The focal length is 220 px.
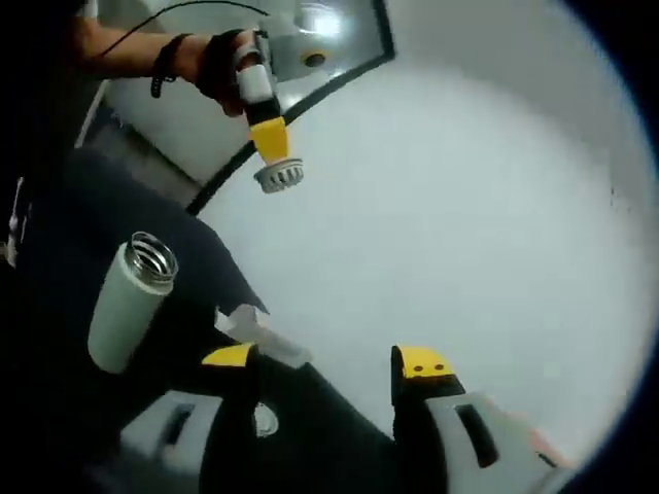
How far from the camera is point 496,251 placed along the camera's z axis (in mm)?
526

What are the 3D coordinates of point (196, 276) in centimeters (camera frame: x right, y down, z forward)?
(-32.6, 7.5, 46.8)

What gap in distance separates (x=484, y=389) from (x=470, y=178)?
69.0 cm

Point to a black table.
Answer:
(124, 226)

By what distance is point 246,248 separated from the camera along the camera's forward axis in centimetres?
79.4

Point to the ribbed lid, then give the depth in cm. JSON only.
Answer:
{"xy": [278, 176], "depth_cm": 14.7}

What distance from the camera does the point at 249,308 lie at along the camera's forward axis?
451 mm

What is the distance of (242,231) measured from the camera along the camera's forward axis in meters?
0.828

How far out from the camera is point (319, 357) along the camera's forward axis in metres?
0.584

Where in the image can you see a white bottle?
(125, 304)

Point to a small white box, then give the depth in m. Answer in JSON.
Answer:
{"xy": [257, 331], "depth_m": 0.410}

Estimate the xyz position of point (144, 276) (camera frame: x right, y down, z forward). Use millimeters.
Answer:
(-138, 23, 120)

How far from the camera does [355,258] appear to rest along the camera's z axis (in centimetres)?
65.4

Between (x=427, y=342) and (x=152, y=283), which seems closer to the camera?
(x=152, y=283)

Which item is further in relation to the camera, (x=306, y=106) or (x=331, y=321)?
(x=306, y=106)

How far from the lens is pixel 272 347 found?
0.435 meters

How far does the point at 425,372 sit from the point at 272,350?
1.444 ft

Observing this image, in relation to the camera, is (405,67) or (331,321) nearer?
(331,321)

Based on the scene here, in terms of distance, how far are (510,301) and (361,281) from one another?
0.476 m

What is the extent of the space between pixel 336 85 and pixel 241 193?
2.645 ft

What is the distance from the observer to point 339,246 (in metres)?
0.683
